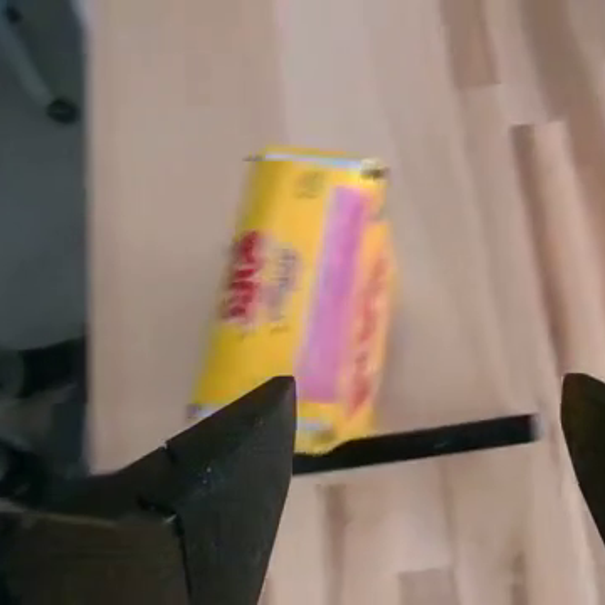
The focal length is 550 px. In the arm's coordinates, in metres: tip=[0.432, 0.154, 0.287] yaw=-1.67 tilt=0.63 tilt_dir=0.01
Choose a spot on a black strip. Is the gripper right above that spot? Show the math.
Black strip: at (415, 441)
Going straight down, the gripper lands at: (433, 424)
Gap right in the image ≈ -0.007 m
Gap up in the image ≈ -0.007 m
Image right, in the arm's axes = (cos(yaw), sin(yaw)) = (cos(-1.67), sin(-1.67)) = (-0.099, -0.995)
Image up, in the arm's axes = (-sin(yaw), cos(yaw)) = (0.995, -0.099)
Move = gap right * image right + gap up * image up = -0.007 * (-0.099, -0.995) + (-0.007) * (0.995, -0.099) = (-0.006, 0.008) m
Goal = tip + move = (0.432, 0.154) + (-0.006, 0.008) = (0.426, 0.162) m
Length of the move = sqrt((-0.006)^2 + 0.008^2) = 0.010 m
Lined up (within 0.02 m)? 0.010 < 0.02, so yes
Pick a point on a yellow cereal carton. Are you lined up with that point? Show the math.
Yellow cereal carton: at (298, 293)
Going straight down, the gripper lands at: (433, 424)
Gap right in the image ≈ -0.033 m
Gap up in the image ≈ 0.027 m
Image right, in the arm's axes = (cos(yaw), sin(yaw)) = (cos(-1.67), sin(-1.67)) = (-0.099, -0.995)
Image up, in the arm's axes = (-sin(yaw), cos(yaw)) = (0.995, -0.099)
Move = gap right * image right + gap up * image up = -0.033 * (-0.099, -0.995) + 0.027 * (0.995, -0.099) = (0.030, 0.030) m
Goal = tip + move = (0.432, 0.154) + (0.030, 0.030) = (0.462, 0.184) m
Length of the move = sqrt(0.030^2 + 0.030^2) = 0.042 m
Lined up (within 0.02 m)? 0.042 >= 0.02, so no
